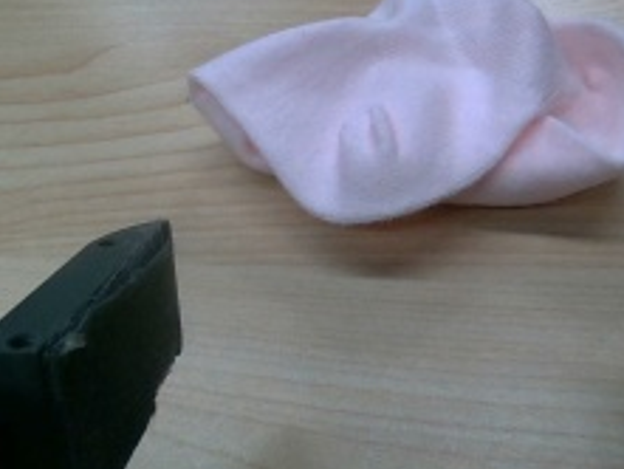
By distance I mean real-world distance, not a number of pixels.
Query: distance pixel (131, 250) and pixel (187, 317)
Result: 5.5 centimeters
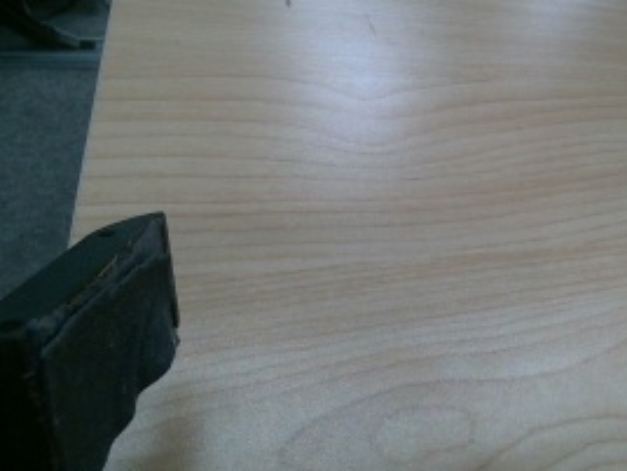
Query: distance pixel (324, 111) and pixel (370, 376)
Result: 9.7 centimeters
